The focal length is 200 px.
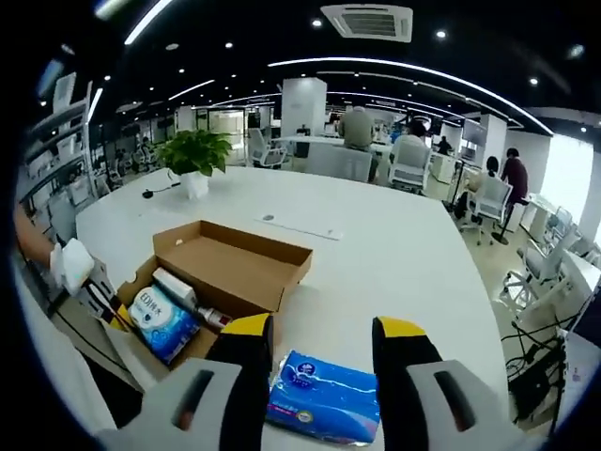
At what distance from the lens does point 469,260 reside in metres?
0.496

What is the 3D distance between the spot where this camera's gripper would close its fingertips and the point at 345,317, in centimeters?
24.3

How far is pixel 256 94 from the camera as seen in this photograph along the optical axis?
473.2cm

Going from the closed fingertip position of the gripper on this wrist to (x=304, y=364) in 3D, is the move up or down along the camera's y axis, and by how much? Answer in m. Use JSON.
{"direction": "down", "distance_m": 0.108}

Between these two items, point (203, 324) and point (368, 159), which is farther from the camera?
point (368, 159)

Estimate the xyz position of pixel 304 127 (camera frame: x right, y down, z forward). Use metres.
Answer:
(-0.314, -2.747, 4.785)

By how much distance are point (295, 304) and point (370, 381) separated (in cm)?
21.2

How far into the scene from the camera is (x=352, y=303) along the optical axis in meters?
0.370

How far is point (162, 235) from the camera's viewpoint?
0.326m

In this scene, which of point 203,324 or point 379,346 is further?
point 203,324

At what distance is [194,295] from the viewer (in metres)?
0.288

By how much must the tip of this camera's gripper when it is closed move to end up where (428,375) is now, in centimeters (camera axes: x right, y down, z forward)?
(2.9, -0.3, -7.9)

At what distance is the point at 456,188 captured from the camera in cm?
264.7

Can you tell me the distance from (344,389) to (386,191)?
961 mm

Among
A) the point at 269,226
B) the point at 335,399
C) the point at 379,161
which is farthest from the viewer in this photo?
the point at 379,161

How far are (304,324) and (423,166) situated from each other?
241.1 centimetres

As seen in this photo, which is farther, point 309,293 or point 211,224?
point 211,224

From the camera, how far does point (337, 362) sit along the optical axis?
0.262m

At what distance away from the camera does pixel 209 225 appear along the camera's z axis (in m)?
0.433

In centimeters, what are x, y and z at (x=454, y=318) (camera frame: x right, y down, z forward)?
(29.6, 19.1, 31.8)

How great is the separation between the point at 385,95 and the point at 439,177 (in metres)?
2.854

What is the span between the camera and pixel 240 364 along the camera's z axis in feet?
0.203

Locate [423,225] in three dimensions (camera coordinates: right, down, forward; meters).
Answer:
(0.408, -0.019, 0.682)

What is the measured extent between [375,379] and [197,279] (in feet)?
0.988

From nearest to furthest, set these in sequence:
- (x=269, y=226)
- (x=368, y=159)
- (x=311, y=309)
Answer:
(x=311, y=309) → (x=269, y=226) → (x=368, y=159)

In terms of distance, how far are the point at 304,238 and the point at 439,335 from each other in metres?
0.428

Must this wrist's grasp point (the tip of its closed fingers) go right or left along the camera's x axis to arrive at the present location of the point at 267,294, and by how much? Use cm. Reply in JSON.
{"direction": "left", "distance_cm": 8.5}
